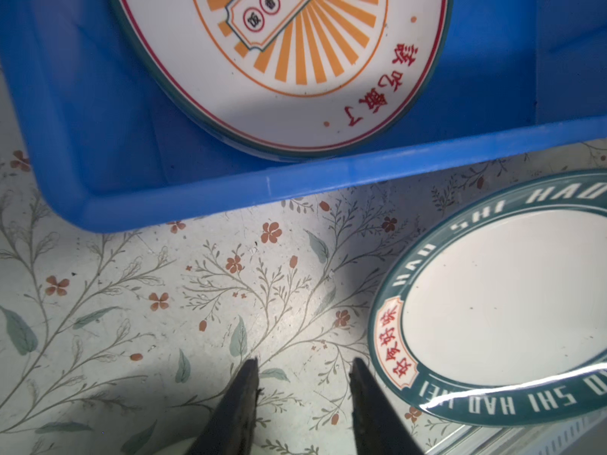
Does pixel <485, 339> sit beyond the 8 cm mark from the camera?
yes
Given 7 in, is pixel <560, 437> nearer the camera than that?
no
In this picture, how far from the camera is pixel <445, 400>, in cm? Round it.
That's 21 cm.
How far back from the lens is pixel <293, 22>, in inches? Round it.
Estimated at 6 in.
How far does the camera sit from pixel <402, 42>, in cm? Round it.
Roughly 17 cm.
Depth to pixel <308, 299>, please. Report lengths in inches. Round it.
8 in or so.
